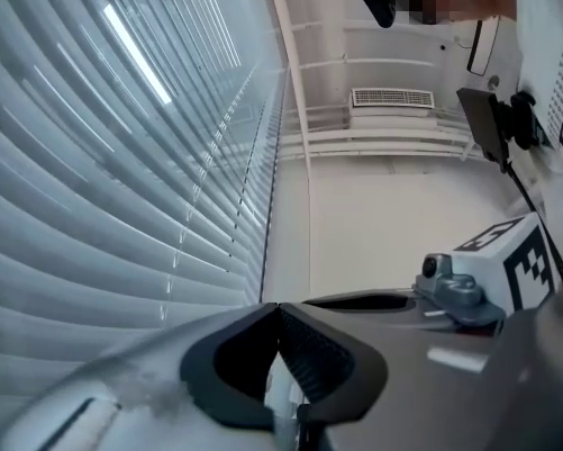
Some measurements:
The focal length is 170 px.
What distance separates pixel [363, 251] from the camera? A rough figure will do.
1.6 m

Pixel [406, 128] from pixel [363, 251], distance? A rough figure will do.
1.5 m

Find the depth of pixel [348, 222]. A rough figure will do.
1.8 m

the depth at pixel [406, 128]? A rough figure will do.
1.6 m

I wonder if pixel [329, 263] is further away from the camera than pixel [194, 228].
yes

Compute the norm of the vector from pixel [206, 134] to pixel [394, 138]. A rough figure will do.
2.3 m

